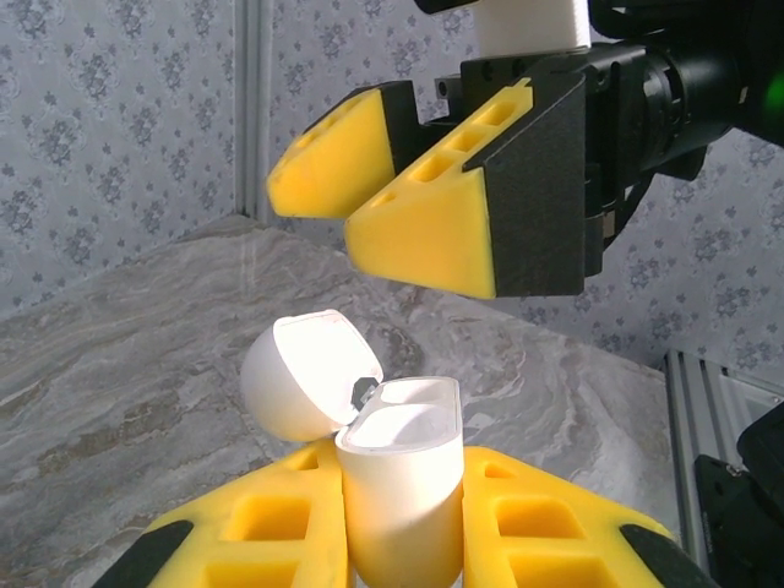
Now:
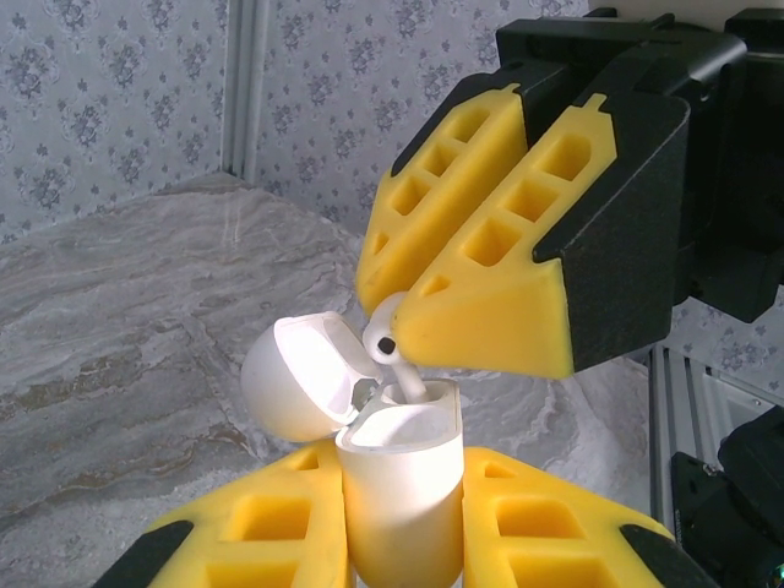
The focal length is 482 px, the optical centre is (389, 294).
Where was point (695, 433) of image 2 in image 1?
[716, 434]
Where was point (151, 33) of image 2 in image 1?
[165, 94]
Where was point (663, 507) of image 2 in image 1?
[691, 511]
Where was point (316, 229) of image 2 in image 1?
[331, 263]
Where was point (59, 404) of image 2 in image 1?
[108, 451]
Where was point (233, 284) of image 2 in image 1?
[257, 323]
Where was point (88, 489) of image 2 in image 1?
[143, 530]
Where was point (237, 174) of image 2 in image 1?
[250, 215]
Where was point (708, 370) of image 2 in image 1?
[724, 371]
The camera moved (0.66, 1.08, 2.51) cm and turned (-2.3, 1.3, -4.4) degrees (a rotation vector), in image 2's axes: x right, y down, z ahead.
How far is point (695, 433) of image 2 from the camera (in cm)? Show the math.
In image 1: (716, 434)
Lens distortion: small
With the camera's turn undone = (716, 434) rotated by (2.3, -1.3, 4.4) degrees = (686, 435)
Shift in x = 686 - 695 = -9 px, too small to triangulate
Estimated depth: about 54.4 cm
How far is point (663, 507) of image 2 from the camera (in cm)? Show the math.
In image 1: (691, 511)
Lens distortion: small
With the camera's turn undone = (691, 511) rotated by (2.3, -1.3, 4.4) degrees = (655, 507)
Shift in x = 655 - 663 = -8 px, too small to triangulate
Estimated depth: about 43.9 cm
